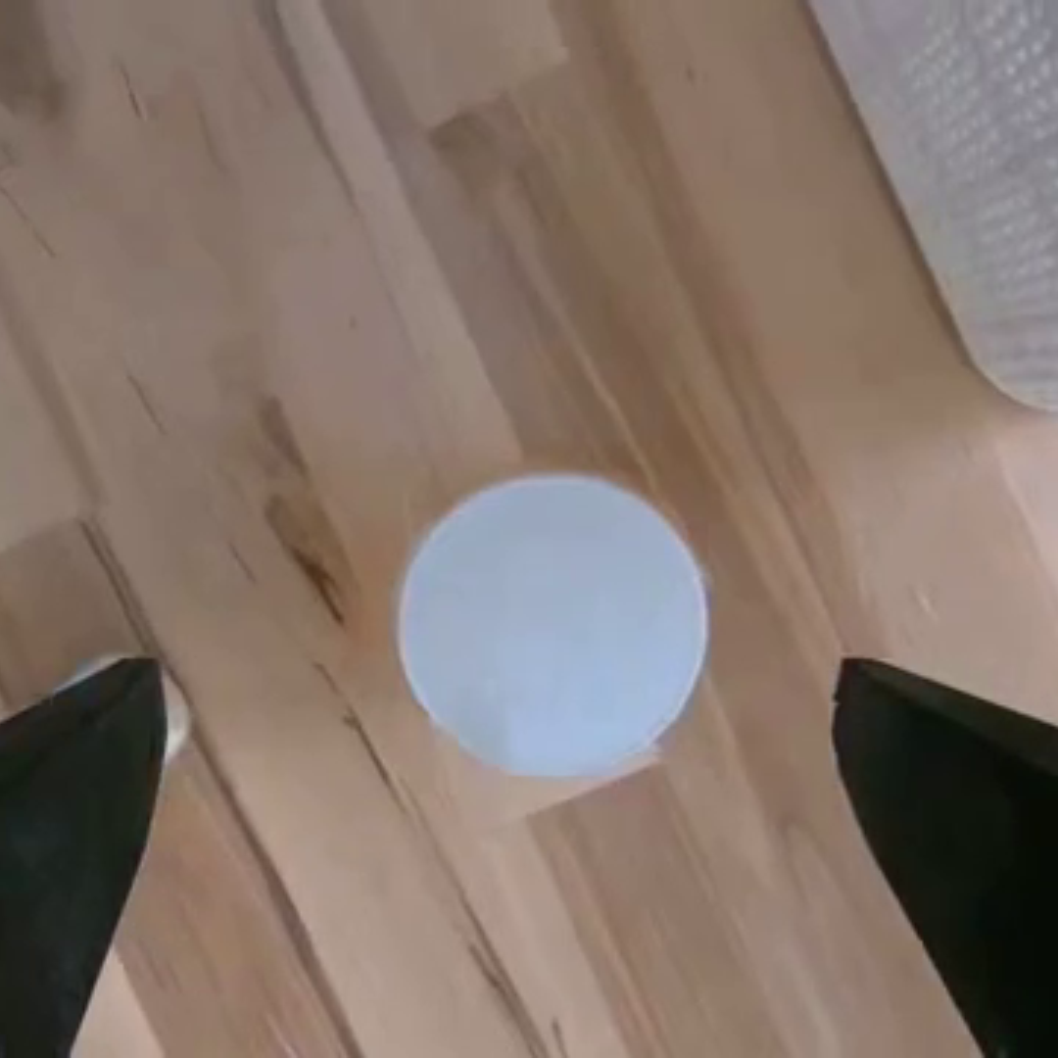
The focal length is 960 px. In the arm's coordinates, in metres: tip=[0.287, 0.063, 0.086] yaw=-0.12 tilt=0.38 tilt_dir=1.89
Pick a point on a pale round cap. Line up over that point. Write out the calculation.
Pale round cap: at (553, 624)
Spot straight below the gripper: (530, 655)
Offset right in the picture: about 0.003 m
Offset up in the picture: about 0.004 m
Picture right, in the arm's axes = (cos(yaw), sin(yaw)) = (cos(-0.12), sin(-0.12)) = (0.993, -0.120)
Picture up, in the arm's axes = (-sin(yaw), cos(yaw)) = (0.120, 0.993)
Move = offset right * picture right + offset up * picture up = 0.003 * (0.993, -0.120) + 0.004 * (0.120, 0.993) = (0.003, 0.004) m
Goal = tip + move = (0.287, 0.063) + (0.003, 0.004) = (0.290, 0.067) m
Length of the move = sqrt(0.003^2 + 0.004^2) = 0.005 m
Already lined up (within 0.02 m)? 0.005 < 0.02, so yes
